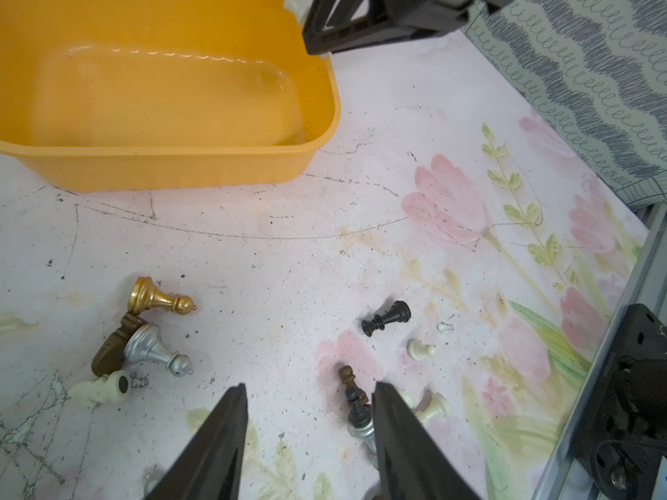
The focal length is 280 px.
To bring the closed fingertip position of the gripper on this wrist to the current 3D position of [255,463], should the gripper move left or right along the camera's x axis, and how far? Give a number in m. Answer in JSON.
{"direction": "left", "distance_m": 0.045}

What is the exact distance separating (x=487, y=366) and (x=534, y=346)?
6.3 centimetres

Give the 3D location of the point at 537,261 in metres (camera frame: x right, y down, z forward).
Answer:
(0.228, 0.011, 0.336)

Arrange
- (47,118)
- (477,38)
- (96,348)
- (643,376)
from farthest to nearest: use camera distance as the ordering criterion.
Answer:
(477,38), (643,376), (47,118), (96,348)

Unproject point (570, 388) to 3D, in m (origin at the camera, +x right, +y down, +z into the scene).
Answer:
(0.229, 0.126, 0.296)

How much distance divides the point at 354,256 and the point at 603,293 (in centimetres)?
30.8

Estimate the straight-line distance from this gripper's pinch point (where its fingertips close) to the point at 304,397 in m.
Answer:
0.130

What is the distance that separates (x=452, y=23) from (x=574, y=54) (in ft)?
1.429

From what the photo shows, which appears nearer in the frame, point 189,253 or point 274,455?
point 274,455

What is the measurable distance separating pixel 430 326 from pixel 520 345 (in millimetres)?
99

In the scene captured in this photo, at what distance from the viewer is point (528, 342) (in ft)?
0.973

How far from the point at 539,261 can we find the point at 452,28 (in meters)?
0.275

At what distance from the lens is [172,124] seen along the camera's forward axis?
239 millimetres

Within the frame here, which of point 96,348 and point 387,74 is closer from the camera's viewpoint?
point 96,348

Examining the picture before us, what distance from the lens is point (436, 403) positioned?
234 millimetres

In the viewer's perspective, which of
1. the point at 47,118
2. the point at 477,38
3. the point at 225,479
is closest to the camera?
the point at 225,479

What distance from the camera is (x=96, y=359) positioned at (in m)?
0.165

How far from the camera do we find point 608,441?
0.274 m

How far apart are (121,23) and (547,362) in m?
0.493

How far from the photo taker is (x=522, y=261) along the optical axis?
0.329 m

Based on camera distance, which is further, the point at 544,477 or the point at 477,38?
the point at 477,38

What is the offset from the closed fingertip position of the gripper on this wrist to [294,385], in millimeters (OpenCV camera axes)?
(-22, 47, 116)

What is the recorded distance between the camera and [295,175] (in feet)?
0.815

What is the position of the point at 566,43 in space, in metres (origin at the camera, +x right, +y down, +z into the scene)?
(0.341, -0.285, 0.436)

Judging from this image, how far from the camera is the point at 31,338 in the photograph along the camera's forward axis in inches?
6.55

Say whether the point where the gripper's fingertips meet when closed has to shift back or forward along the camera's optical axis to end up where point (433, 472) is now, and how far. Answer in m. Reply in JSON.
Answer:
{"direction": "back", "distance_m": 0.033}

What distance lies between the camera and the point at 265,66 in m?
0.290
